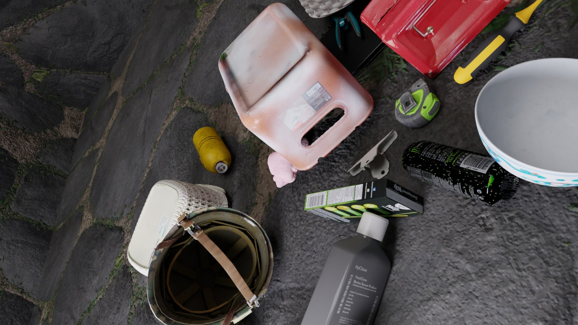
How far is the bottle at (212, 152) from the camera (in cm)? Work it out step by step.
Edges: (198, 129), (224, 172)
True span ≈ 12.7 cm
Span in the image = √((224 − 198)² + (172 − 129)²) = 50 px
Focal length ≈ 410 px
Distance = focal length × true span ÷ span in the image = 410 × 12.7 ÷ 50 = 104.1 cm
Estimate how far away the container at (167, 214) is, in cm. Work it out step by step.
Edges: (131, 266), (222, 188)
True span ≈ 27.2 cm
Span in the image = √((222 − 131)² + (266 − 188)²) = 120 px
Distance = focal length × true span ÷ span in the image = 410 × 27.2 ÷ 120 = 92.9 cm
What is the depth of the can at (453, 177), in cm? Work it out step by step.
Edges: (404, 150), (517, 189)
True span ≈ 14.5 cm
Span in the image = √((517 − 404)² + (189 − 150)²) = 120 px
Distance = focal length × true span ÷ span in the image = 410 × 14.5 ÷ 120 = 49.5 cm
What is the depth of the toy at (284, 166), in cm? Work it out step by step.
Edges: (267, 164), (308, 144)
True span ≈ 8.6 cm
Span in the image = √((308 − 267)² + (164 − 144)²) = 46 px
Distance = focal length × true span ÷ span in the image = 410 × 8.6 ÷ 46 = 76.7 cm
